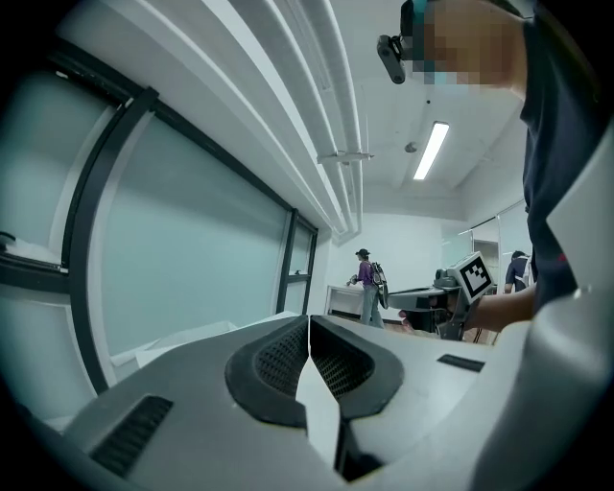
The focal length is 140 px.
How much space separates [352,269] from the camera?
3.31 m

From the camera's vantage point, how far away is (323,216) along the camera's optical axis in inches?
83.92

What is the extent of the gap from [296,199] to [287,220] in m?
0.33

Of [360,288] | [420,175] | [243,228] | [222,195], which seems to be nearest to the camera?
[222,195]

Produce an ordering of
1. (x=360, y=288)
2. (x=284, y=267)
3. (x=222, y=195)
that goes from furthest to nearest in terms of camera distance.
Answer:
(x=360, y=288) > (x=284, y=267) > (x=222, y=195)

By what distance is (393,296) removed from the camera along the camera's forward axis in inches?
10.14

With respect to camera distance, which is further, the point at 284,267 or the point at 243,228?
the point at 284,267

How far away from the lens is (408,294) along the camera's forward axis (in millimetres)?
238

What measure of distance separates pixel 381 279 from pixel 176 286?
256.8cm

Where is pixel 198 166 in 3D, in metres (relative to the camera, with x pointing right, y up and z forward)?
(-0.705, 0.500, 0.724)

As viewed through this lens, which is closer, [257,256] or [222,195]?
[222,195]

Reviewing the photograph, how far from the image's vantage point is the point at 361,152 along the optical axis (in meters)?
0.99

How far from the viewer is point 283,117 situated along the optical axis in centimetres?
77.8

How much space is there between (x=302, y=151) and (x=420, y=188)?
11.823ft

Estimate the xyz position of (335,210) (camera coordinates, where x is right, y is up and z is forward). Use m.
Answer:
(0.445, 0.565, 2.343)

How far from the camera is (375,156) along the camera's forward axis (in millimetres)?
2521

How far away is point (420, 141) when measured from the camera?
180.2 cm

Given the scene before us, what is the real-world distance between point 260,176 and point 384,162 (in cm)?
274.6

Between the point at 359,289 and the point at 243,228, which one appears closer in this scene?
the point at 243,228

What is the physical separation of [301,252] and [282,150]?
159.7 cm

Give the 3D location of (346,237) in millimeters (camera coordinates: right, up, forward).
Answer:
(950, 175, 3509)

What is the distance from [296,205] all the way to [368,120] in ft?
6.05

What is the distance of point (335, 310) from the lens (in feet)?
10.52
